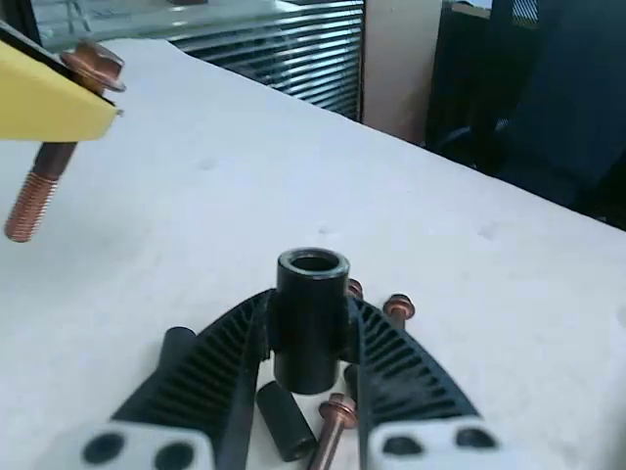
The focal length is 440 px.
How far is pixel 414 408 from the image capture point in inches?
3.39

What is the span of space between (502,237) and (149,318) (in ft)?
0.91

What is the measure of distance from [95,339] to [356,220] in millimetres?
203

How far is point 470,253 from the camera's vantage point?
1.127ft

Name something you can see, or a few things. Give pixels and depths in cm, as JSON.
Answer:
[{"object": "black sleeve", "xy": [311, 342], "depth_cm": 12.2}]

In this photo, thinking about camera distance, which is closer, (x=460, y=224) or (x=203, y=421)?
(x=203, y=421)

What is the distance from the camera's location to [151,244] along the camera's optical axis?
306mm

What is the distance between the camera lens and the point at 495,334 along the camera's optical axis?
282 millimetres

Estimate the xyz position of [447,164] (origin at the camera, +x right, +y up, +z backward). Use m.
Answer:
(0.129, 0.073, -0.450)

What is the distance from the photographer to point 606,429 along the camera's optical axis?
0.24 metres

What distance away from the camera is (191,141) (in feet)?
1.40

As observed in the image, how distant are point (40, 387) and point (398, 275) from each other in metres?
0.22

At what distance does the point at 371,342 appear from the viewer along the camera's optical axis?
0.11 metres

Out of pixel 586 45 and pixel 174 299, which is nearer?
pixel 174 299

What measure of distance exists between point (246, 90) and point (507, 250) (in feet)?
1.17

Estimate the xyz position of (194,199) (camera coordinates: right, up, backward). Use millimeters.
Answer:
(-101, 29, -353)

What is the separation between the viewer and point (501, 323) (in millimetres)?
290

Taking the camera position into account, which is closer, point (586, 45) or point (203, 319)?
point (203, 319)
